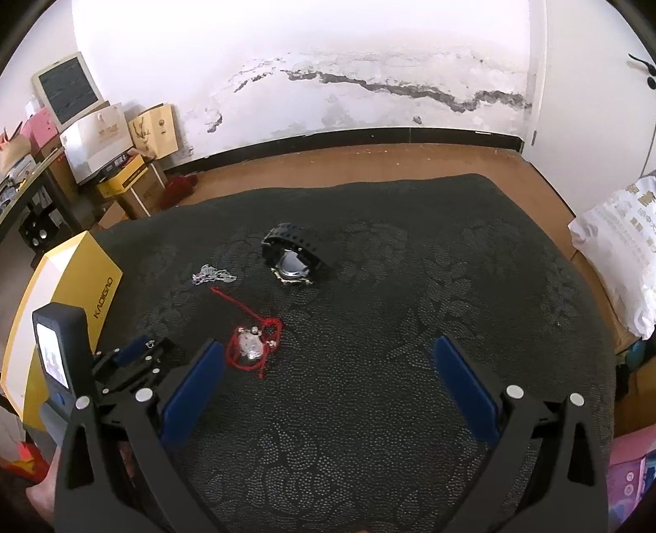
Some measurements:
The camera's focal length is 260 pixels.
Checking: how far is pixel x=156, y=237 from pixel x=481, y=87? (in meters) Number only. 1.671
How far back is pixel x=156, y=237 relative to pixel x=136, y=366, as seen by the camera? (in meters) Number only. 0.205
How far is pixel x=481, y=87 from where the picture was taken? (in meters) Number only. 1.006
